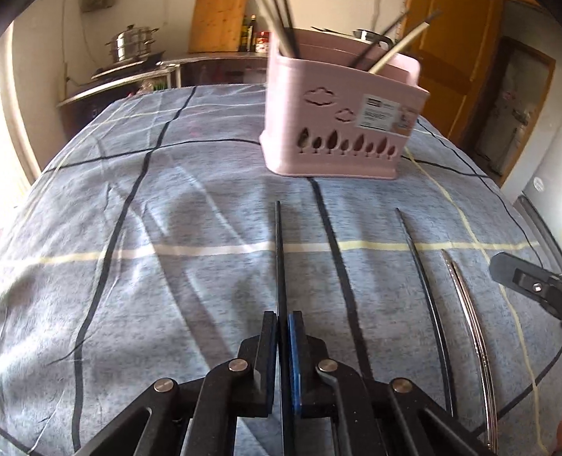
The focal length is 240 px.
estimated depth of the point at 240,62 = 1189 mm
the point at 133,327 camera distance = 108 mm
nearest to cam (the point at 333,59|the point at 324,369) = the point at 324,369
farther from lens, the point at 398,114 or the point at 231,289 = the point at 398,114
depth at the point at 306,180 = 215 mm
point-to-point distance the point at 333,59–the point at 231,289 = 218 mm
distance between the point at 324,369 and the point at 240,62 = 1562 mm
